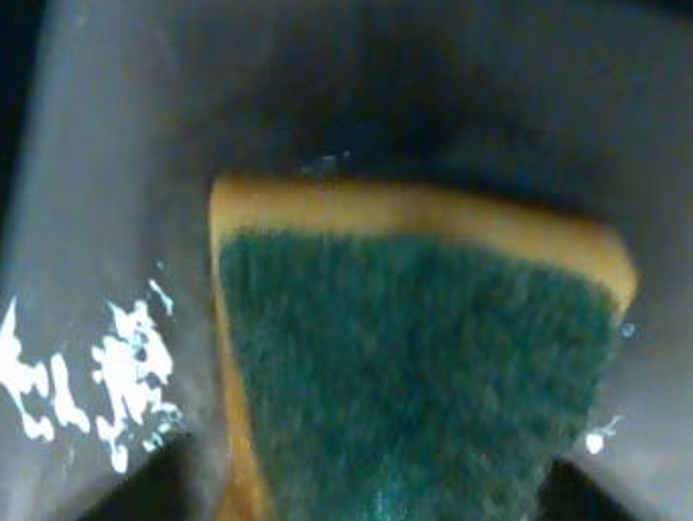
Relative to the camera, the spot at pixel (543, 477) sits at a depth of 8 centimetres.
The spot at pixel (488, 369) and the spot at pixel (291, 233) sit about 3 centimetres from each other.
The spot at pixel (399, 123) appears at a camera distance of 10 centimetres.
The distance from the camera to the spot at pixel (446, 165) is 10 centimetres.
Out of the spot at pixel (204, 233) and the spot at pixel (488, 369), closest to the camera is the spot at pixel (488, 369).
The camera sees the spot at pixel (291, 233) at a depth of 8 centimetres.
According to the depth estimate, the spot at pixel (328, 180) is 10 centimetres from the camera.
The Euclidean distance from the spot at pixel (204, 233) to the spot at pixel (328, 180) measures 2 centimetres.
